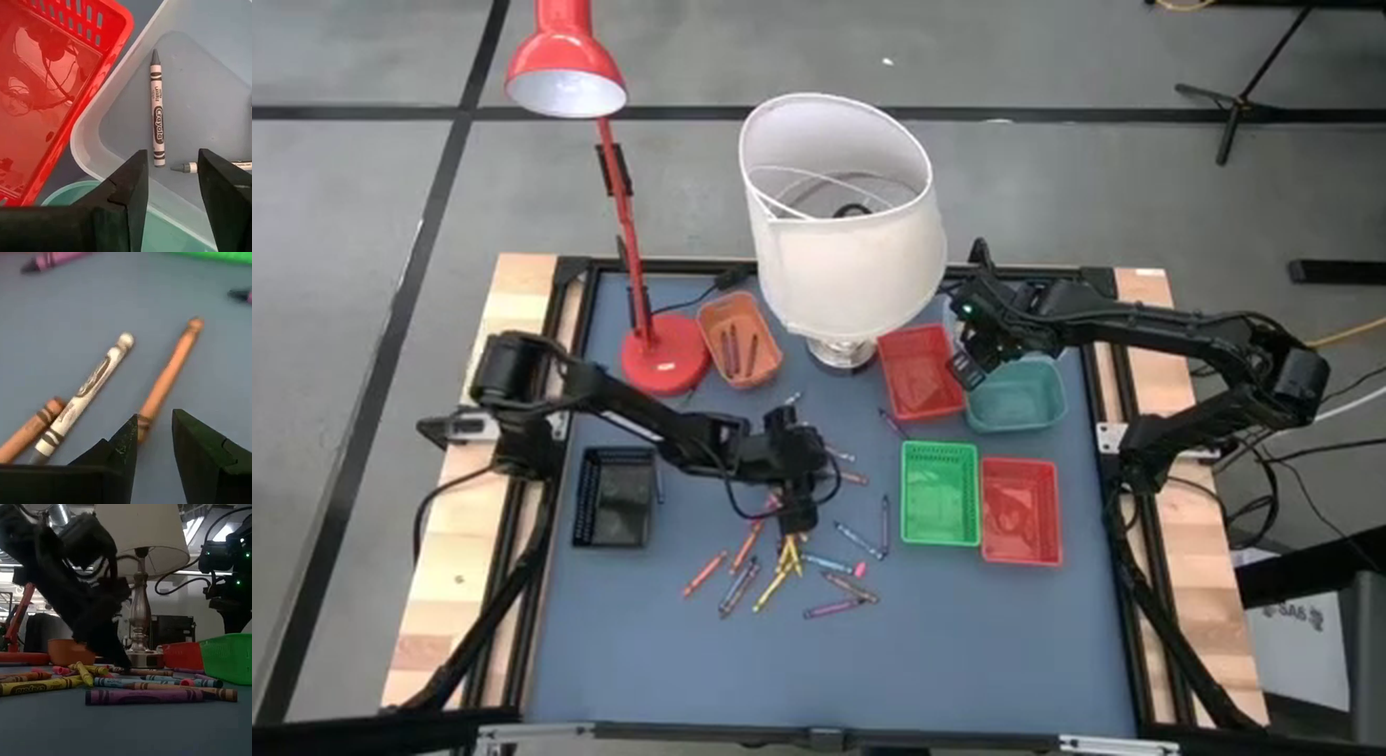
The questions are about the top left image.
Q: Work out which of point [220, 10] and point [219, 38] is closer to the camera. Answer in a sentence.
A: Point [220, 10] is closest.
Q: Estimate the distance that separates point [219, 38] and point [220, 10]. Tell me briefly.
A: 0.027 metres or so.
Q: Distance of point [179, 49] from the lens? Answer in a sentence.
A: Point [179, 49] sits about 0.177 metres away.
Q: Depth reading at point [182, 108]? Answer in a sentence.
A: The depth is 0.179 metres.
